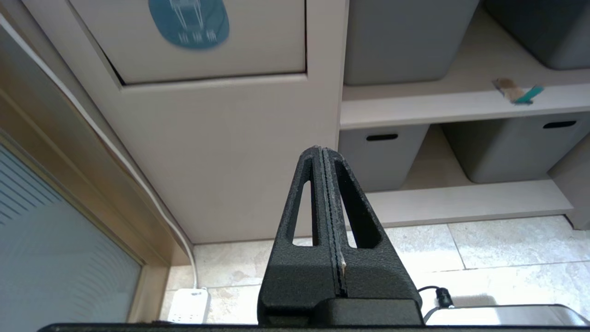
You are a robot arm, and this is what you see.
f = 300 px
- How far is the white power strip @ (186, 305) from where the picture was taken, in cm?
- It's about 77.6 cm away.
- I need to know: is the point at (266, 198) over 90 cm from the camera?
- Nope.
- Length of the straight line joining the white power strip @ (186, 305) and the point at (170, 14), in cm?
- It comes to 69.5 cm.
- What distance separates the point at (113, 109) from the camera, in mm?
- The point at (113, 109) sits about 476 mm away.
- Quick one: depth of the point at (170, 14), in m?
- It's 0.385 m away.
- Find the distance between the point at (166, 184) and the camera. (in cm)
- The depth is 63.7 cm.
